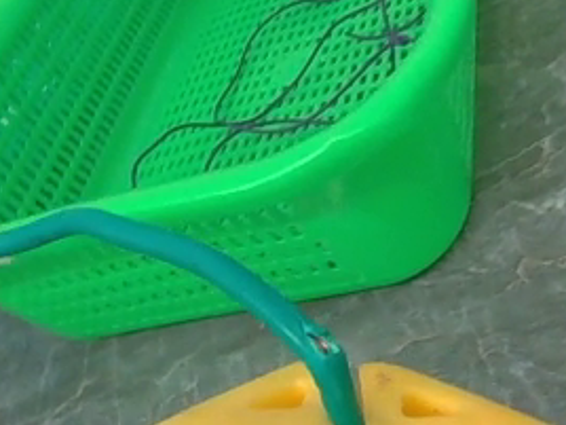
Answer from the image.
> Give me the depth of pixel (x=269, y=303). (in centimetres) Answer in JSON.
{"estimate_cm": 8.9}
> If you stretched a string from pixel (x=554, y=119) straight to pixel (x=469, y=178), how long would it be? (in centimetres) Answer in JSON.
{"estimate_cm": 4.7}
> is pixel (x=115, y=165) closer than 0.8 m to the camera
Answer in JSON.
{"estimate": true}
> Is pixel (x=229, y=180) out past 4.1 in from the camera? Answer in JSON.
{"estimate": true}
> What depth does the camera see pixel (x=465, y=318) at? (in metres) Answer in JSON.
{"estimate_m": 0.280}
